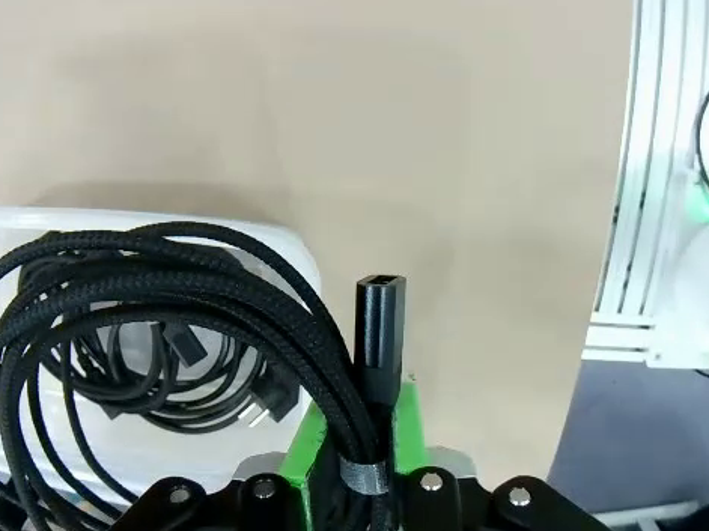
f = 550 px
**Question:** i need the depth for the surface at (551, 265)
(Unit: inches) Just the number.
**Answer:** 16

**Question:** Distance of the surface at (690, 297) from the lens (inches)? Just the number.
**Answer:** 21

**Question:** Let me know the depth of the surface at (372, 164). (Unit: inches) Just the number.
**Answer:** 16

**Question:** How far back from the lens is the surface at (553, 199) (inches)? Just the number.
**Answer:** 16

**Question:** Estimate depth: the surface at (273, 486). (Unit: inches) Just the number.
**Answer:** 4

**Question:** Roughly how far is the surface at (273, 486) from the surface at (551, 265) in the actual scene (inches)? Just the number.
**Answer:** 14

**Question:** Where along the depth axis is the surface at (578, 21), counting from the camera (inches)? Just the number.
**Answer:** 14

